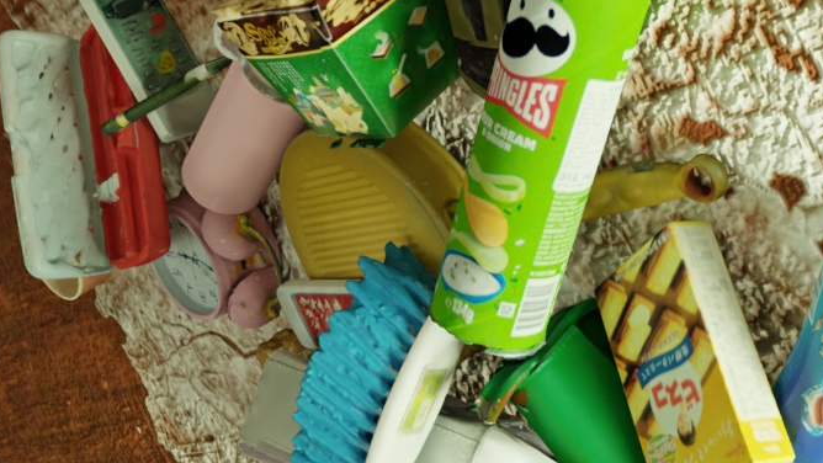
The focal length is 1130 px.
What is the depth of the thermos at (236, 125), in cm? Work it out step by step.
Edges: (267, 82), (196, 201)
Real size parallel to the image plane: about 9.7 cm
Size in pixels = sqrt((267 - 196)^2 + (201 - 82)^2) = 139 px
Depth = focal length * real size / size in pixels = 1130 * 9.7 / 139 = 78.9 cm
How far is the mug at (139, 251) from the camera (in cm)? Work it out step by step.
Edges: (41, 280), (168, 216)
Real size parallel to the image plane: about 12.2 cm
Size in pixels = sqrt((168 - 41)^2 + (280 - 216)^2) = 142 px
Depth = focal length * real size / size in pixels = 1130 * 12.2 / 142 = 97.1 cm
